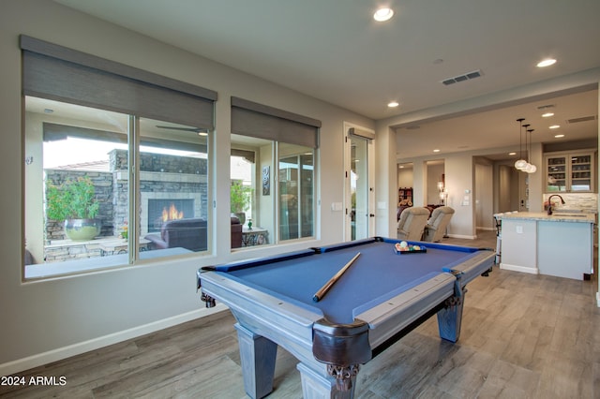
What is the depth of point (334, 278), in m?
1.478
